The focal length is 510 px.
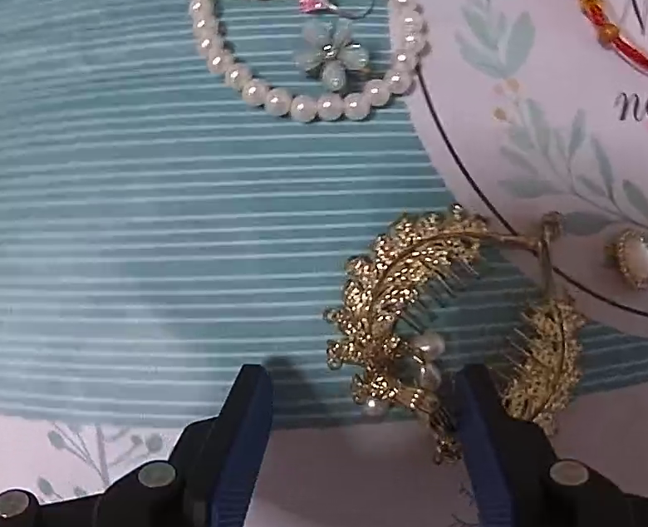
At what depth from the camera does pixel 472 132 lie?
0.468 feet

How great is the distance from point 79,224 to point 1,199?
31 millimetres

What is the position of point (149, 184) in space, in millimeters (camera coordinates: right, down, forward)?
(-50, -22, 138)

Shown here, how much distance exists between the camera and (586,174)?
142mm

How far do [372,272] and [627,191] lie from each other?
89 mm

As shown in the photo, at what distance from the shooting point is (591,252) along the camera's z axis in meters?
0.139

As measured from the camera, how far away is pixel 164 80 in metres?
0.142

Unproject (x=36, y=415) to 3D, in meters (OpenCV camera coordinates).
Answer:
(-0.085, 0.045, 0.128)

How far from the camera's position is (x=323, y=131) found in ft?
0.463

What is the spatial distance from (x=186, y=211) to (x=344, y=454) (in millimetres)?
78

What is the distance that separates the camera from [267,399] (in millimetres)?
114

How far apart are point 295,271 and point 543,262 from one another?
71mm

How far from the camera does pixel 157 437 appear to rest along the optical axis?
0.421 ft

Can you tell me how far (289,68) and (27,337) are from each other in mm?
111

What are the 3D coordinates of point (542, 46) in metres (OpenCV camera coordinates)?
(0.072, -0.073, 0.148)

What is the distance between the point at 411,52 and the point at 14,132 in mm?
128

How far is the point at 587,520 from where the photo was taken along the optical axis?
6.2 cm

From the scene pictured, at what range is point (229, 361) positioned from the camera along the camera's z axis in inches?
5.19
